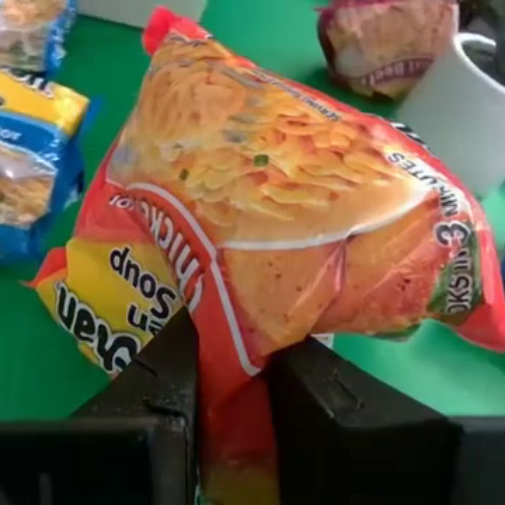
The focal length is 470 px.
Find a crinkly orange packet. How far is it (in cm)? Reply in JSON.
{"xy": [306, 226], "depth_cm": 8.1}
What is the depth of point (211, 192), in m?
0.091
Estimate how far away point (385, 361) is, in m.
0.222
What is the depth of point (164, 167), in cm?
10.4
